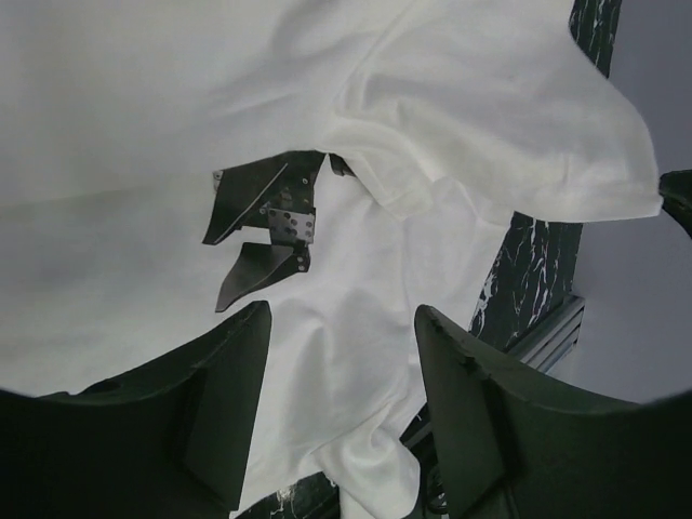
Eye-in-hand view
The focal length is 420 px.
depth margin the spot at pixel 567,124 over the spot at pixel 504,396 = 15.9 centimeters
depth margin the spot at pixel 554,254 over the spot at pixel 333,450 = 24.0 centimeters
depth margin the spot at pixel 610,328 over the spot at pixel 34,50 = 50.6 centimeters
the spot at pixel 394,96 camera distance = 21.4 centimeters
